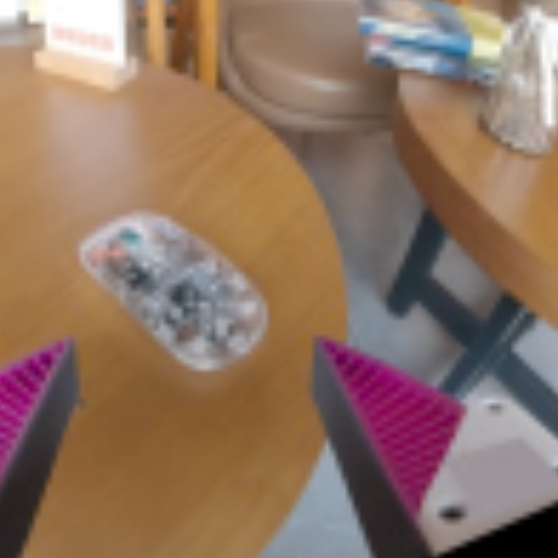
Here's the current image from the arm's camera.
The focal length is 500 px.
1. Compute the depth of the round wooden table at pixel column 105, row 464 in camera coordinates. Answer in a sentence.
The round wooden table at pixel column 105, row 464 sits about 20.8 cm away.
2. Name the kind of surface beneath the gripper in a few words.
A round wooden table
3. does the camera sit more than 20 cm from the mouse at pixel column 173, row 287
yep
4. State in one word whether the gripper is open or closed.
Open
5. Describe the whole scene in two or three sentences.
A transparent computer mouse with its inner parts visible lies on a round wooden table, between two gripper fingers with ridged magenta pads. A small sign in a wooden stand is at the back of the table. Beyond it are a beige round seat and another wooden table holding a clear, shiny object and some colorful blue and yellow items.
